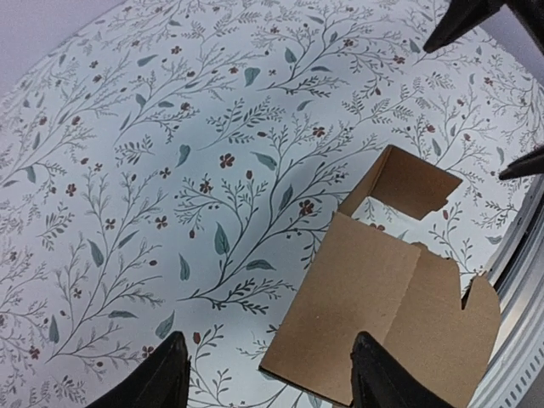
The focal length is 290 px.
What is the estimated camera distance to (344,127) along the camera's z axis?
1.020 ft

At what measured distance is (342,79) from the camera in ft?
1.097

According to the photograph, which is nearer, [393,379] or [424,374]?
[393,379]

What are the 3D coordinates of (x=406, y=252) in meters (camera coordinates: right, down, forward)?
(0.083, 0.032, 0.160)

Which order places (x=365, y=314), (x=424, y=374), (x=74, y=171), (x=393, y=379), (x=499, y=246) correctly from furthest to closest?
(x=74, y=171) → (x=499, y=246) → (x=424, y=374) → (x=365, y=314) → (x=393, y=379)

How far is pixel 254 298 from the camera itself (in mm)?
256

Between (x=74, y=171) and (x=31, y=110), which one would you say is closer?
(x=74, y=171)

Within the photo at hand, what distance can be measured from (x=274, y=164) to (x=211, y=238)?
9.9 cm

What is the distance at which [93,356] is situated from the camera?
9.27 inches

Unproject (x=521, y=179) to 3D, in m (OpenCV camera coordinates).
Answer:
(0.338, -0.027, 0.287)

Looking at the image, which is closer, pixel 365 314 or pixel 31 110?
pixel 365 314

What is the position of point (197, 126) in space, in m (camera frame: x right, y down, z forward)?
(-0.082, -0.083, 0.316)

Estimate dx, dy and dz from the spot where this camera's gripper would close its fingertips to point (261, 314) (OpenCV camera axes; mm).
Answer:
(-8, 53, 158)

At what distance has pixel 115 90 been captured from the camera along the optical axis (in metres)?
0.341

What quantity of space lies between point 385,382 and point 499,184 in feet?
1.139

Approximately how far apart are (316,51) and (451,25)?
243mm

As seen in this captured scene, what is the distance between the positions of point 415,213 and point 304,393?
0.661 feet

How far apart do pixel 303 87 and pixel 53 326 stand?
40.9cm

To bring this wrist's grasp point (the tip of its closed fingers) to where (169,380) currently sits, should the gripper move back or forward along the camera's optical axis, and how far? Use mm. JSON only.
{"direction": "back", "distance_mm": 19}

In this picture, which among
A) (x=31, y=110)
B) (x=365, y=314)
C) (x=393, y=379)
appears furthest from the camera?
(x=31, y=110)

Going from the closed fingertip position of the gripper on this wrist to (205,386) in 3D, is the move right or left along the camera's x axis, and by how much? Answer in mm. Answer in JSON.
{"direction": "left", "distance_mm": 61}

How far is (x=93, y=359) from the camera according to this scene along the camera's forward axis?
0.234 meters

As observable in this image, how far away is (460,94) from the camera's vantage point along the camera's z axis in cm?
32.9

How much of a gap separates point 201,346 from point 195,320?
0.026m

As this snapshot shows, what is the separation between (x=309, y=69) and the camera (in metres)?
0.340

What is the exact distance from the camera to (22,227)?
0.282 meters

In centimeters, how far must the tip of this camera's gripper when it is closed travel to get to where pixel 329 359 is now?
7.2
